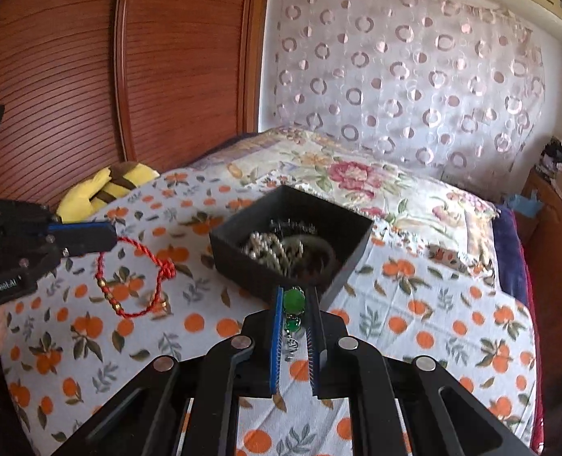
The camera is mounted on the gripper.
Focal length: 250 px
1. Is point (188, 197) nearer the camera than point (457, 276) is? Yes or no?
No
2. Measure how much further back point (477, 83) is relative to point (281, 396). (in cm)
98.8 centimeters
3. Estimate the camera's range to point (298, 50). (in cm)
173.6 centimeters
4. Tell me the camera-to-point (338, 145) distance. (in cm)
136.6 centimeters
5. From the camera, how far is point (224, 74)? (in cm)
104.9 centimeters
